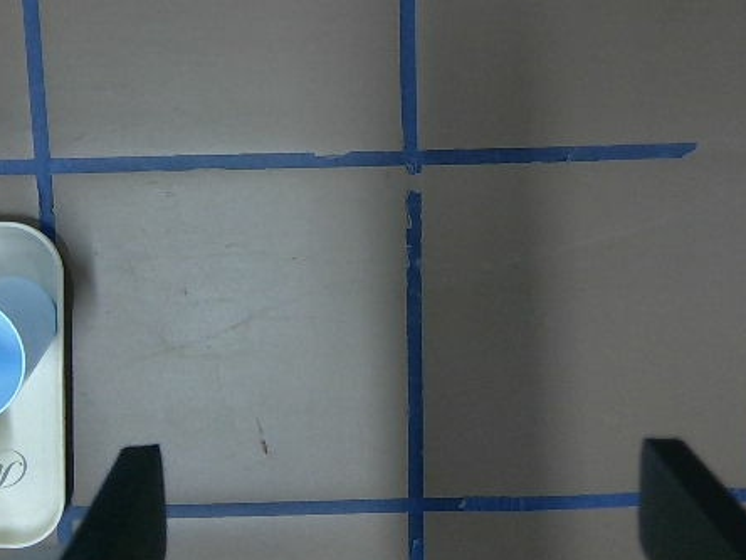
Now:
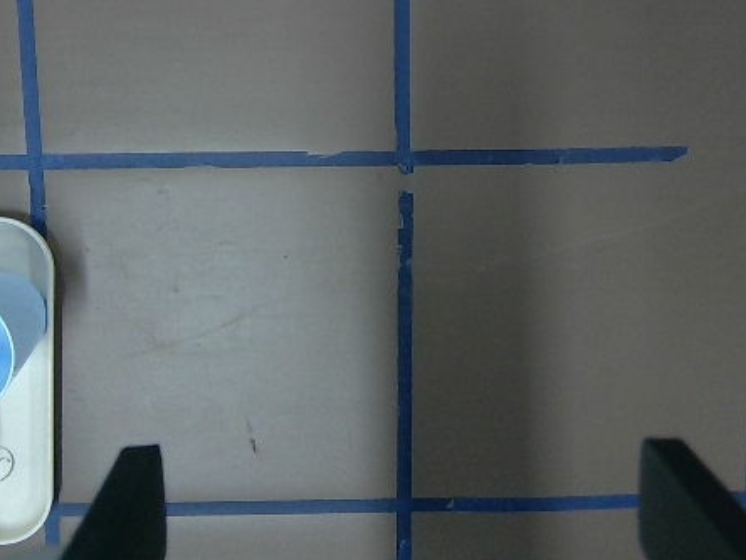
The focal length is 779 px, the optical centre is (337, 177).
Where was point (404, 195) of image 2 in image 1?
[412, 195]
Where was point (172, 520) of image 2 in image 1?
[181, 521]
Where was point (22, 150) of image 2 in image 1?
[30, 154]
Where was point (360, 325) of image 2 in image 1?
[369, 325]
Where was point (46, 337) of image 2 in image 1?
[56, 341]
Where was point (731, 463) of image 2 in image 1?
[744, 460]
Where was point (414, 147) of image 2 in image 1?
[421, 146]
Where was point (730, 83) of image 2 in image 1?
[738, 78]
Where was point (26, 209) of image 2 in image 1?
[35, 213]
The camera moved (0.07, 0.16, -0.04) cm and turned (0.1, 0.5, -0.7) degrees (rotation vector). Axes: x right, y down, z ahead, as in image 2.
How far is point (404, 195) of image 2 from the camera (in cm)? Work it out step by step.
Same point in image 1: (412, 195)
Lens distortion: small
With the camera's turn undone = (412, 195) rotated by (-0.1, -0.5, 0.7) degrees = (405, 197)
Disparity in y = 197 − 195 = 2 px, too small to triangulate
Estimated depth ≈ 50.9 cm
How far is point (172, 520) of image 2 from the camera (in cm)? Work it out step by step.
Same point in image 1: (181, 521)
Lens distortion: small
With the camera's turn undone = (181, 521) rotated by (-0.1, -0.5, 0.7) degrees = (170, 521)
Disparity in x = 170 − 172 = -2 px, too small to triangulate
Estimated depth ≈ 53.2 cm
